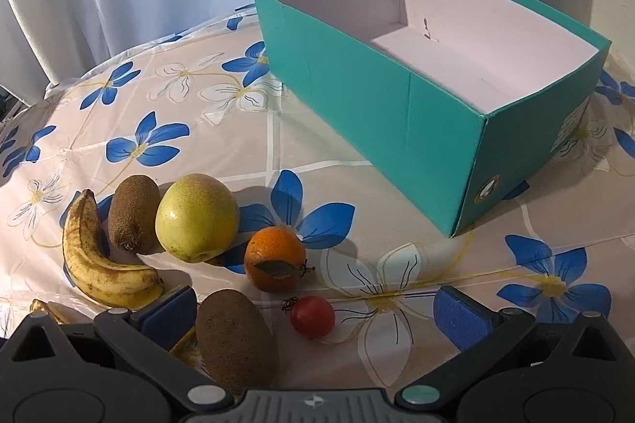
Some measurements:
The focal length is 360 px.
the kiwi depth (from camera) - 18.9cm.
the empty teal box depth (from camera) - 21.7cm.
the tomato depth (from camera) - 20.8cm.
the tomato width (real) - 2.7cm.
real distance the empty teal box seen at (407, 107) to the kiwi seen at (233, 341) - 17.4cm.
